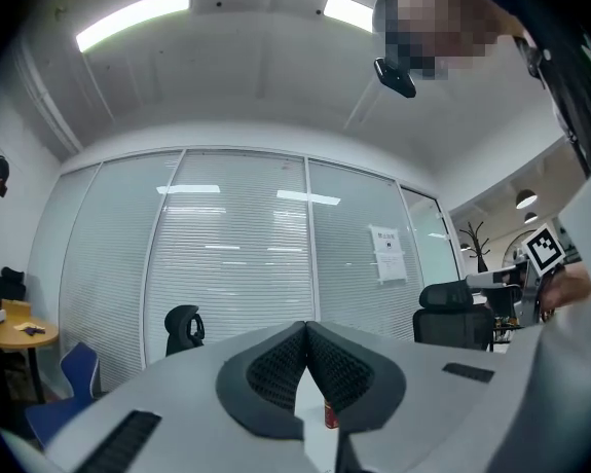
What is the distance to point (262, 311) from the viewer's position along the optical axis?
0.842 m

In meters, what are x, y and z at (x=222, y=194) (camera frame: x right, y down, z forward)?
(-0.533, -0.307, 1.075)

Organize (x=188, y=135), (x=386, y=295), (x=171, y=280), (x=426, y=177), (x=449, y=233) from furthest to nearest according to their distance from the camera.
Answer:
(x=426, y=177) > (x=449, y=233) > (x=188, y=135) > (x=386, y=295) > (x=171, y=280)

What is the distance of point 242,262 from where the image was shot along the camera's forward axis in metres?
0.926

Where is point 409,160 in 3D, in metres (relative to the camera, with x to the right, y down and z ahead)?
(1.714, -1.189, 1.904)

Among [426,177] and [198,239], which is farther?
[426,177]

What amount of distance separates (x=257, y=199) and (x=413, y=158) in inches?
99.40

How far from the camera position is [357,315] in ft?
3.049

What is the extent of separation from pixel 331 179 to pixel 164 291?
4.971 feet

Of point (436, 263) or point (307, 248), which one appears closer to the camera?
point (307, 248)

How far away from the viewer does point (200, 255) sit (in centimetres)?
89.0

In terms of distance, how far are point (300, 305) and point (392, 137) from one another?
2746 mm

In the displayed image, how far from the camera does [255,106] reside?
62.77 inches

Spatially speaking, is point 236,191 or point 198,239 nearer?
point 198,239

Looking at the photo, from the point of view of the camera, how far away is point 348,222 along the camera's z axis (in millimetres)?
1201

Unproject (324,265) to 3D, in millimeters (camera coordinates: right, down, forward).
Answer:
(193, 198, 1020)

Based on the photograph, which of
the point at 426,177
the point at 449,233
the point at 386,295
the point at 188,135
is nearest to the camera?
the point at 386,295

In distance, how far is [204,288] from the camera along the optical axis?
0.824 metres

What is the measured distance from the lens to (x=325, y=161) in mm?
1401

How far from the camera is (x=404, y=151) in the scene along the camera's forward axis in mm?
1962

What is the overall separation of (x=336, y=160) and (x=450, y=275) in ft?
6.336

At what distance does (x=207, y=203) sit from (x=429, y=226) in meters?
2.317

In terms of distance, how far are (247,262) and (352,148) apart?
167.1 cm
